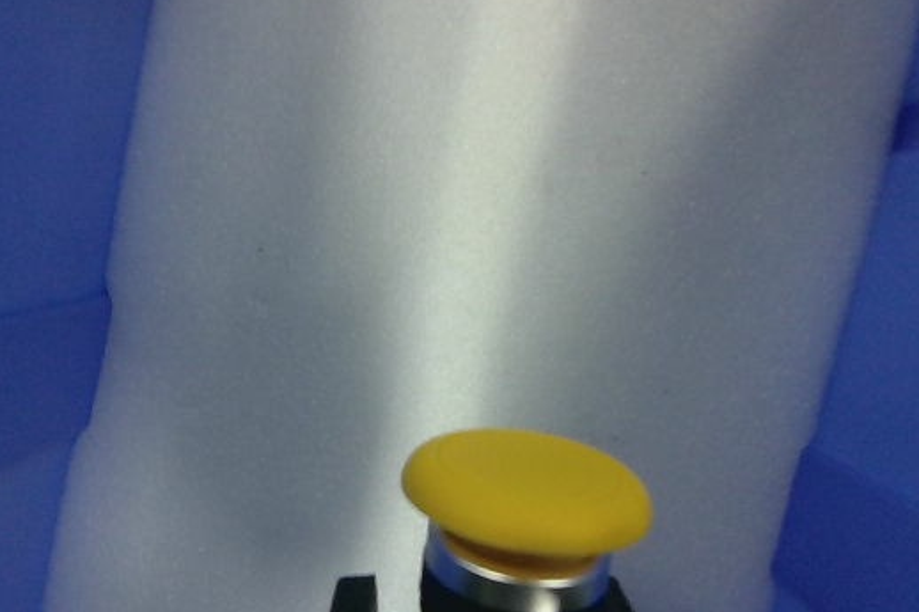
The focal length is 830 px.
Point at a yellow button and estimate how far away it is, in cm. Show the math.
Position in the image: (531, 494)
Opposite edges: (402, 478), (652, 510)
Size in pixels = √((652 − 402)² + (510 − 478)²) = 252 px
True size ≈ 4.5 cm
Depth = focal length × true size / size in pixels = 830 × 4.5 / 252 = 14.8 cm
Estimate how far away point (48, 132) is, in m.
0.15
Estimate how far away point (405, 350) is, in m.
0.20
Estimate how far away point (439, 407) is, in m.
0.20
